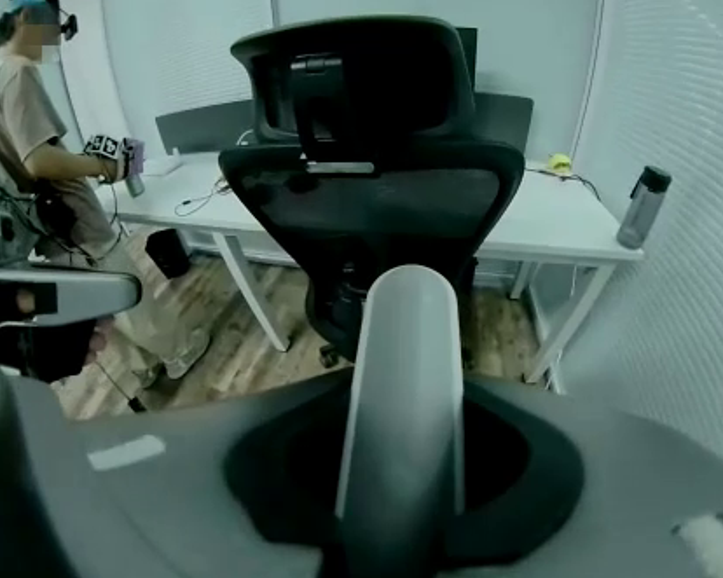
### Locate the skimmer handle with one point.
I can't spot any skimmer handle.

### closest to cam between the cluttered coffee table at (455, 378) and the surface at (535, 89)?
I can't answer that: there isn't a cluttered coffee table in the photo.

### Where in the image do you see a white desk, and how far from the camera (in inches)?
(557, 234), 20 inches

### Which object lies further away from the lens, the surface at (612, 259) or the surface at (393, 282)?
The surface at (612, 259) lies farther out.

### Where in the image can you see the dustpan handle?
No dustpan handle in view, so I can't say.

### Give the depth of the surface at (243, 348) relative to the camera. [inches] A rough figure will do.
Depth: 54 inches.

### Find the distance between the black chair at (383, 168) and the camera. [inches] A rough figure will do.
Close to 12 inches.

